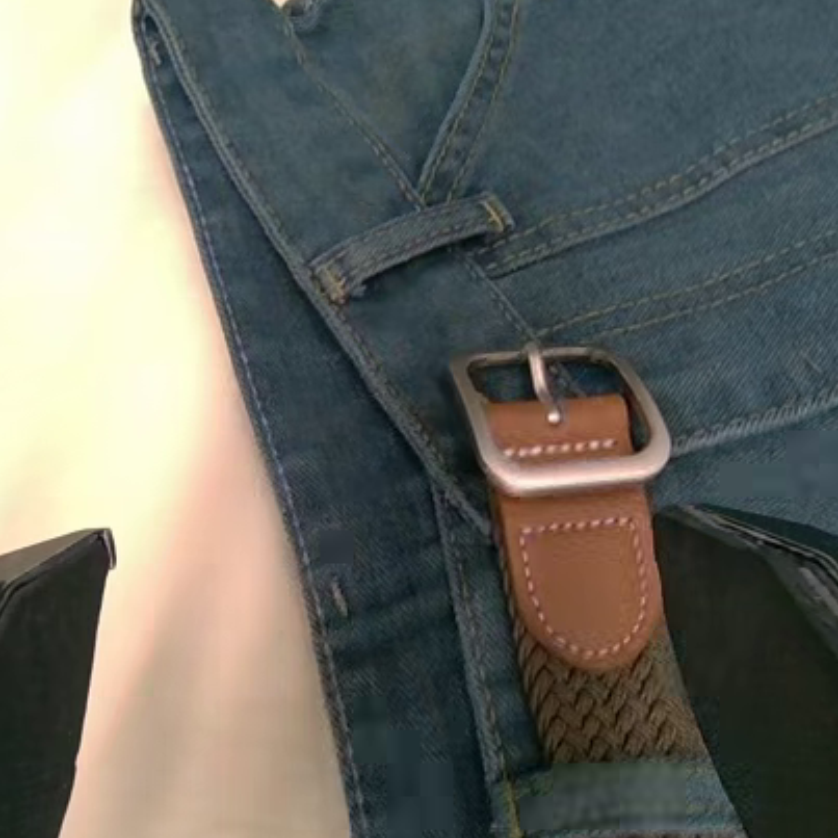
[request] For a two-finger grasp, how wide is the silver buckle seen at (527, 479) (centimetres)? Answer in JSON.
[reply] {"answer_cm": 3.6}
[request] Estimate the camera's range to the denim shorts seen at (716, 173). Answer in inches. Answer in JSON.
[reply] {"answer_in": 7.9}
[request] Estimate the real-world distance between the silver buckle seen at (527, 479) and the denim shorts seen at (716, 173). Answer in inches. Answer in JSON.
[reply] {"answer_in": 4.1}
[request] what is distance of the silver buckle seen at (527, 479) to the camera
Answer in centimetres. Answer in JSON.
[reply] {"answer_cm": 15.1}
